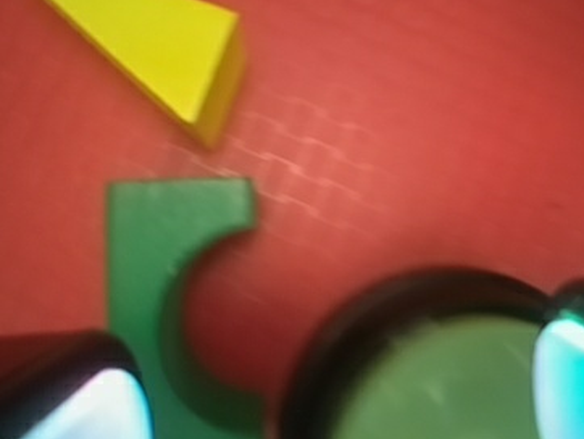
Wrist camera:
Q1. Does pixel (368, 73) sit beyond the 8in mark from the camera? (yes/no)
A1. no

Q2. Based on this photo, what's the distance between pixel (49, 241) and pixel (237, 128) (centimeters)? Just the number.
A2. 5.5

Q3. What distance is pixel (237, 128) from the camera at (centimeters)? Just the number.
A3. 14.0

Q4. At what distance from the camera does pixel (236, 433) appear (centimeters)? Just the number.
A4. 10.6

